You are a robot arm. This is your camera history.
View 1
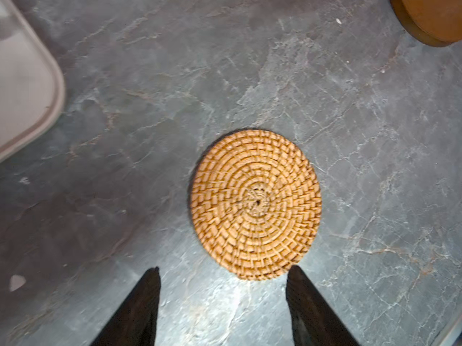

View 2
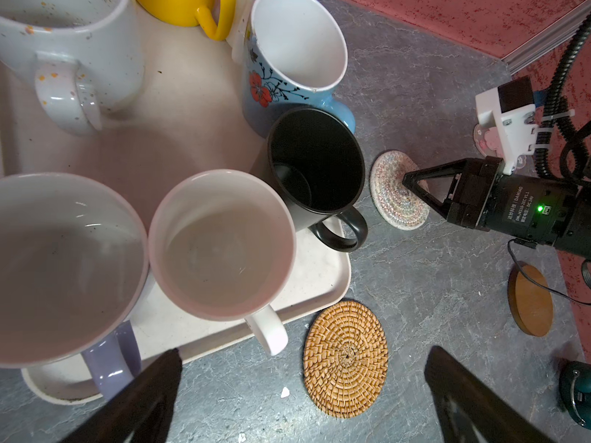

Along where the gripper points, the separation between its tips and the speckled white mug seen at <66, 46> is 10.8 cm.
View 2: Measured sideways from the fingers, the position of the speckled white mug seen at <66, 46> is 13.3 cm left.
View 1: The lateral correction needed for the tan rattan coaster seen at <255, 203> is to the right.
